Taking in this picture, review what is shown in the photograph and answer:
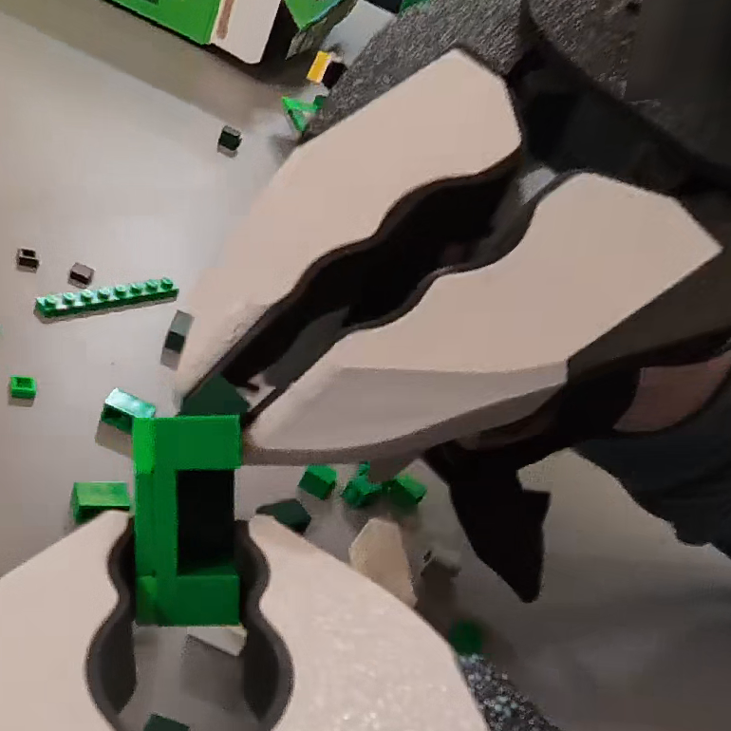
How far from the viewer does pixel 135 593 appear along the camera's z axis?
113mm

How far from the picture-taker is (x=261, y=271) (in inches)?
5.48

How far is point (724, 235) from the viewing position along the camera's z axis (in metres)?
0.165

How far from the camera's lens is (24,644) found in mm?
83

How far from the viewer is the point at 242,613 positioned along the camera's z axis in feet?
0.382

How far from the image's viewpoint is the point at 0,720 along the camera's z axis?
70 millimetres
